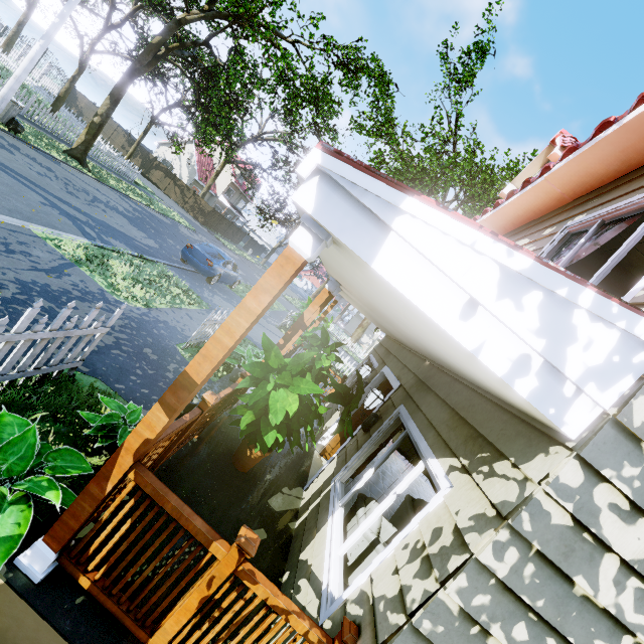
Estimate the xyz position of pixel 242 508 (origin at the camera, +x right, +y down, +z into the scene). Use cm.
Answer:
(-93, 218, 375)

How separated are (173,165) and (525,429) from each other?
45435mm

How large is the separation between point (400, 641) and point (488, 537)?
2.41 ft

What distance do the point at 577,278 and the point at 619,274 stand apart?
4.67 metres

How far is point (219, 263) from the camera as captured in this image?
14.2 m

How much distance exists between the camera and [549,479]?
1658 mm

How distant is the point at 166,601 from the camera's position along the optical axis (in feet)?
6.64

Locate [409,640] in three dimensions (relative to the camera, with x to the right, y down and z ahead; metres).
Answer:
(0.47, 1.71, 1.73)

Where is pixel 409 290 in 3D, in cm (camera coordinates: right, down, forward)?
(46, -17, 170)

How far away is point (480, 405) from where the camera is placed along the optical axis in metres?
2.66

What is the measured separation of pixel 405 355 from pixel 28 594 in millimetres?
5236

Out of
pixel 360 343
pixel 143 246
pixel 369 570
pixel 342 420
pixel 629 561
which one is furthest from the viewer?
pixel 360 343

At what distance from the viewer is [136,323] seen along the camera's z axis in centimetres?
664

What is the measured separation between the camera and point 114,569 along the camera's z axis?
235 cm

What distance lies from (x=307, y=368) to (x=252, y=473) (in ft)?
9.31

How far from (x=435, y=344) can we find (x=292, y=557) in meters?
2.88

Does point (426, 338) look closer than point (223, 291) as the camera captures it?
Yes

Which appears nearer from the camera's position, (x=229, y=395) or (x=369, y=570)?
(x=369, y=570)

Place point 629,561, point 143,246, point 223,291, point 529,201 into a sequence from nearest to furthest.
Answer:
1. point 629,561
2. point 529,201
3. point 143,246
4. point 223,291

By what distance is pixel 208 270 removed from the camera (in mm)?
13664

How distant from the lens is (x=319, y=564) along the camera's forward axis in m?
2.96

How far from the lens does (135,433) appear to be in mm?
1950

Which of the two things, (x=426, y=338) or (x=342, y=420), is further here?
(x=342, y=420)
